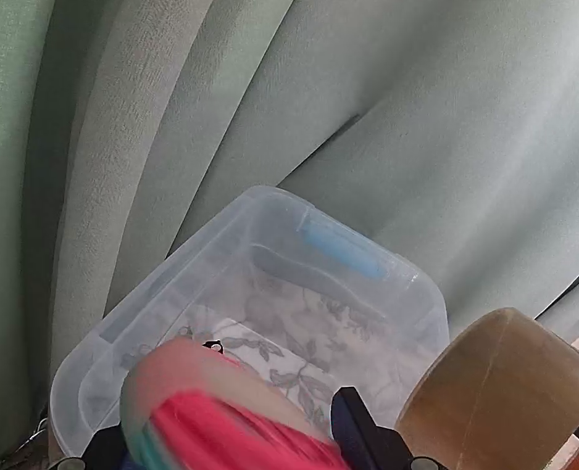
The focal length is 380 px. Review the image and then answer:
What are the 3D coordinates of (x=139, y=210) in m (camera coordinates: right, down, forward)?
(-0.127, -0.024, 0.308)

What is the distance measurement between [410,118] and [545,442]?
1.066 ft

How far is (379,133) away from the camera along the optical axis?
0.372 m

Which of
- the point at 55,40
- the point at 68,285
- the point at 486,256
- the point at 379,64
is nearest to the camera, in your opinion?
the point at 55,40

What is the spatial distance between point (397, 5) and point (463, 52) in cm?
7.6

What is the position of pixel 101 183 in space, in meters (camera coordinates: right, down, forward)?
(-0.105, -0.033, 0.196)

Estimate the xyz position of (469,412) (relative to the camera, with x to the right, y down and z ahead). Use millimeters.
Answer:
(60, 54, 102)

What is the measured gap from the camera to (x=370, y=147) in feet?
1.260

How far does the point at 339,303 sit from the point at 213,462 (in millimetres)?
342

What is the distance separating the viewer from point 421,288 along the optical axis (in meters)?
0.350

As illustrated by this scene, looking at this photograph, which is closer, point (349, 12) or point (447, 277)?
point (349, 12)

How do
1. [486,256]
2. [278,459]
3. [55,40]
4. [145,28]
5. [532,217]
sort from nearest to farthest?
[278,459] → [145,28] → [55,40] → [532,217] → [486,256]

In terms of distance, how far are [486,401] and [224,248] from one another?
23.8 centimetres

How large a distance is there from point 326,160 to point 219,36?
0.201m

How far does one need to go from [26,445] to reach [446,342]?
0.707m

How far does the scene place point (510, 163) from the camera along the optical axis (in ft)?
1.179

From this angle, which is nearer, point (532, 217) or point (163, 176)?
point (163, 176)

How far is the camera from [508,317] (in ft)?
0.392

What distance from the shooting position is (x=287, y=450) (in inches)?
2.98

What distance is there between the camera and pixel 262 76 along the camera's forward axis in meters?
0.324

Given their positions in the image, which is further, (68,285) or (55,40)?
(68,285)

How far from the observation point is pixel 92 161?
18.8 cm

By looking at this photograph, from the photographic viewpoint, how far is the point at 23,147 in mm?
203
